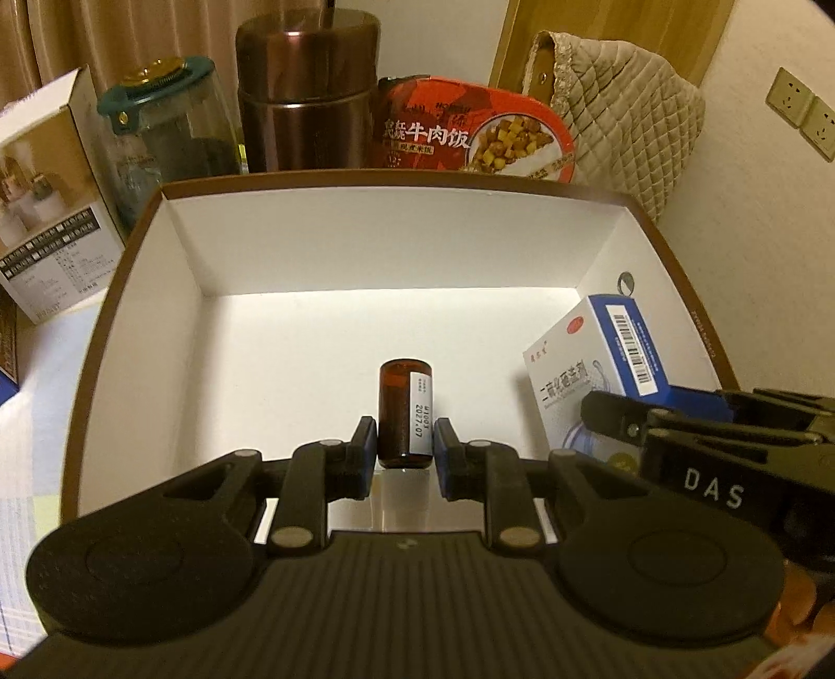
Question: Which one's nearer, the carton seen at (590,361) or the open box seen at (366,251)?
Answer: The carton.

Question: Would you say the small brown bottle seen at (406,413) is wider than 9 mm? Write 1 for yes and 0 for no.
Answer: 1

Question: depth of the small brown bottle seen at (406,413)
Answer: 145 mm.

